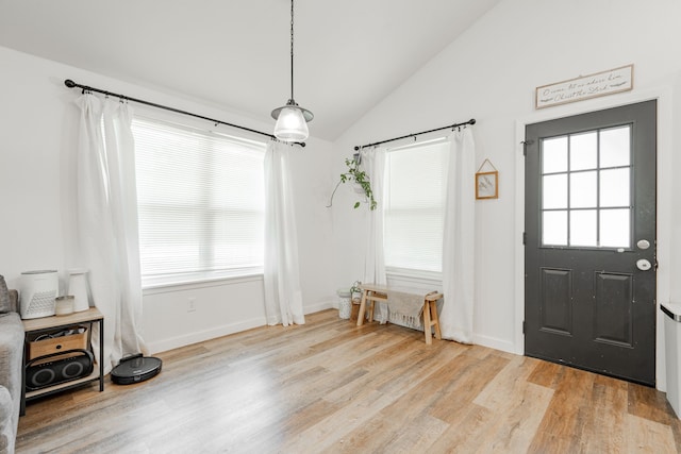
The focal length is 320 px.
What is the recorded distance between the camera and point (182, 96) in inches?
126

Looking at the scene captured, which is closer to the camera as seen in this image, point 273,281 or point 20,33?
point 20,33

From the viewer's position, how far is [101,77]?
9.00 feet

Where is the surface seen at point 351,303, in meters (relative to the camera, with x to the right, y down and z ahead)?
(0.14, 0.99, 4.18)

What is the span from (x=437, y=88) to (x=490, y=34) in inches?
26.4

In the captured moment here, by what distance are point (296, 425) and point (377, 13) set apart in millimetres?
3341

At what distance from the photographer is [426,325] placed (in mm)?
3312

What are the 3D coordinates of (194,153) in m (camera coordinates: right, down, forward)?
(-1.51, -0.76, 3.34)

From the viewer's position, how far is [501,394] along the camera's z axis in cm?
228

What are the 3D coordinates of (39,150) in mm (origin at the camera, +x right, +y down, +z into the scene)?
(-2303, -587, 2480)

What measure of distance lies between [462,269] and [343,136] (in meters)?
2.46

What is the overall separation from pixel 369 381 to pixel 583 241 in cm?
210

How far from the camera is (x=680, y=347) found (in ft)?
6.53

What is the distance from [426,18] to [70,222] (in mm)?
3623

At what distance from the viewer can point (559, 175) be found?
111 inches

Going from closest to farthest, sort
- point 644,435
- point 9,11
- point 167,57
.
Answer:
point 644,435 → point 9,11 → point 167,57

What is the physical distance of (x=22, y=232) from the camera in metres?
2.40

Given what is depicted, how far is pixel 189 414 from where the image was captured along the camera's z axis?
2027 millimetres

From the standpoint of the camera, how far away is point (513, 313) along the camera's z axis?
3.06 meters

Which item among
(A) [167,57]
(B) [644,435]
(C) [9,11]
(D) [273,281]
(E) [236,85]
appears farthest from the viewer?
(D) [273,281]

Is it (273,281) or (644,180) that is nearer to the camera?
(644,180)

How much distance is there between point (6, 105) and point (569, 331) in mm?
4748

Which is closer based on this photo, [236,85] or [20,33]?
[20,33]
